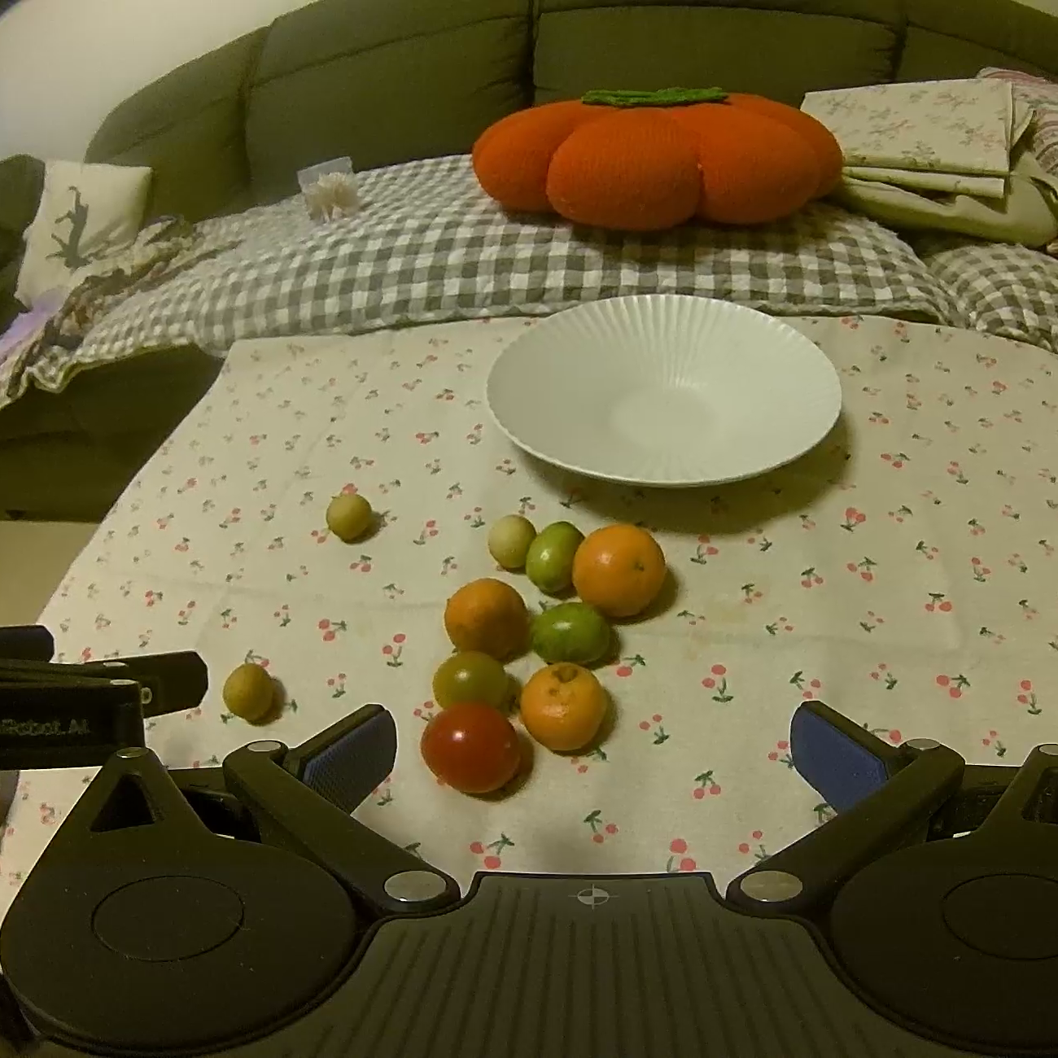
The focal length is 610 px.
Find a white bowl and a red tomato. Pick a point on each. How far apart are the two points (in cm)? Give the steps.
White bowl: pixel (664, 325), depth ≈ 40.7 cm
Red tomato: pixel (473, 748), depth ≈ 21.3 cm
Offset across the image ≈ 25.5 cm
Depth offset = 40.7 − 21.3 = 19.4 cm
Total distance = √(offset across the image² + depth offset²) = √(25.5² + 19.4²) = 32.0 cm
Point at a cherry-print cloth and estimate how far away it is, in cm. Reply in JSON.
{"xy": [959, 521], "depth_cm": 30.0}
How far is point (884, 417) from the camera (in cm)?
36.7
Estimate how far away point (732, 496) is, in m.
0.32
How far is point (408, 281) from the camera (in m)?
0.48
